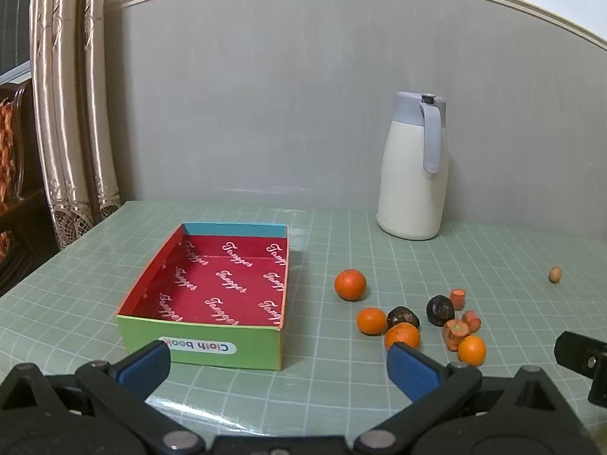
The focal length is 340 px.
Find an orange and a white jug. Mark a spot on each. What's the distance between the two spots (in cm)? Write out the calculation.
Orange: pixel (350, 283), depth ≈ 41.2 cm
White jug: pixel (414, 168), depth ≈ 52.1 cm
Offset across the image ≈ 23.3 cm
Depth offset = 52.1 - 41.2 = 10.9 cm
Distance = √(offset across the image² + depth offset²) = √(23.3² + 10.9²) = 25.7 cm
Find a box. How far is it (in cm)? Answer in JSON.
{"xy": [210, 296], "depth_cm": 42.8}
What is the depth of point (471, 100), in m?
0.572
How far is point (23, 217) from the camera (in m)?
0.672
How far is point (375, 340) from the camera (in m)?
0.358
